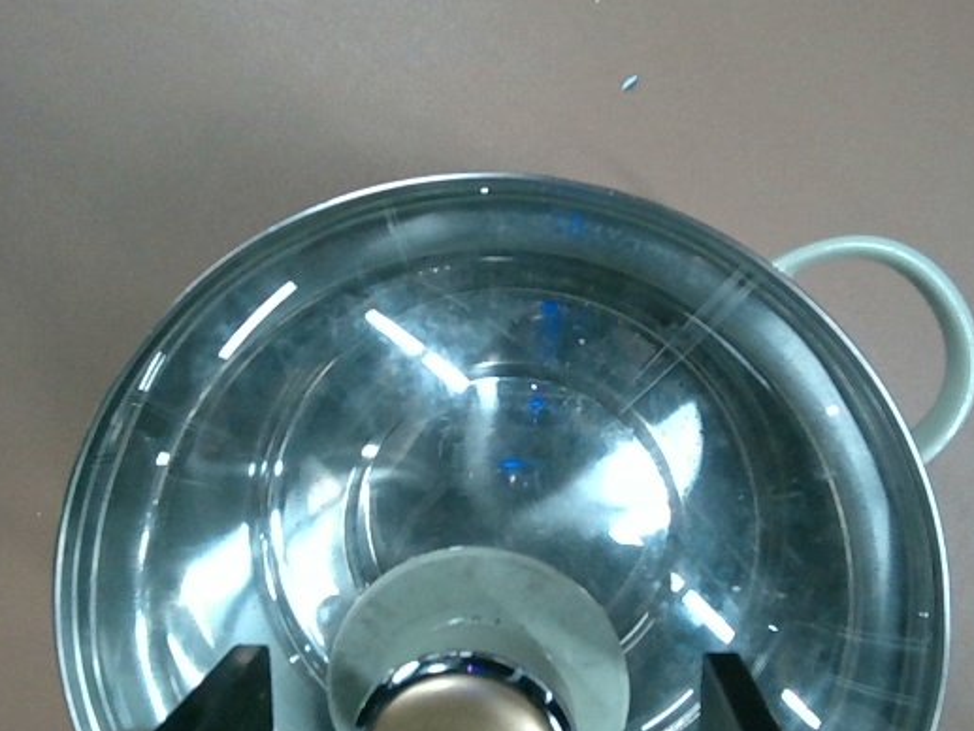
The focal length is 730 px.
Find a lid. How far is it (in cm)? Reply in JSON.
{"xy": [547, 370], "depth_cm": 26.7}
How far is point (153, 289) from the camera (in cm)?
32.0
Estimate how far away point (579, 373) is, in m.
0.266
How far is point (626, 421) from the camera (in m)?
0.273
